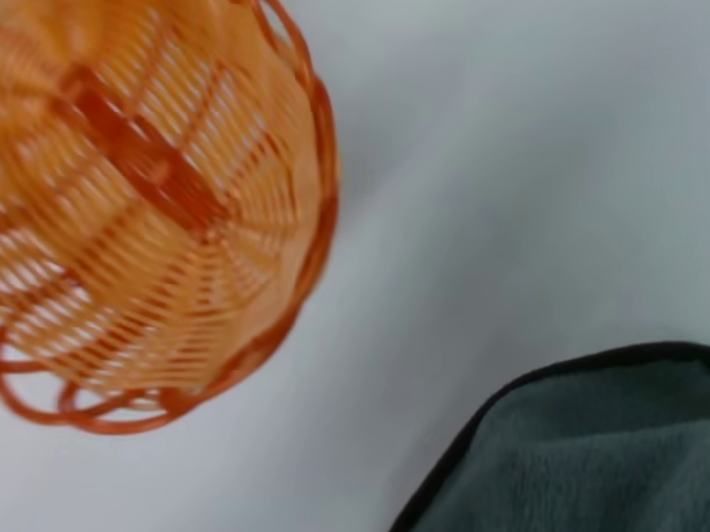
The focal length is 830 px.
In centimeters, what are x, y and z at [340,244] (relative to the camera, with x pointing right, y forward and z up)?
(-0.6, 35.0, 0.9)

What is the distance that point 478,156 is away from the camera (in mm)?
346

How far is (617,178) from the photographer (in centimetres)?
33.9

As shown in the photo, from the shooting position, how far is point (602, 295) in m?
0.337

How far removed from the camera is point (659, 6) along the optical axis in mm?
342

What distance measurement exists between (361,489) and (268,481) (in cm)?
3.9

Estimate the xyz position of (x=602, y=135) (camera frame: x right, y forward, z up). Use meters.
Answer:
(0.101, 0.341, 0.053)

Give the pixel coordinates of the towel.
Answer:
(624,477)

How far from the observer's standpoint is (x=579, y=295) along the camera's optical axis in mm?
338

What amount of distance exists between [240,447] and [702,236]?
0.675 feet

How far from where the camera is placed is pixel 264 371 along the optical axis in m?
0.350

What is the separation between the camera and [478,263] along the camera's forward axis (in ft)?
1.125

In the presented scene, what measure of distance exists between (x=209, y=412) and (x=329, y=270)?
0.078m

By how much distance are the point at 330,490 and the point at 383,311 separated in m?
0.076

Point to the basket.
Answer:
(127, 182)

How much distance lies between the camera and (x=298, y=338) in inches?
13.74
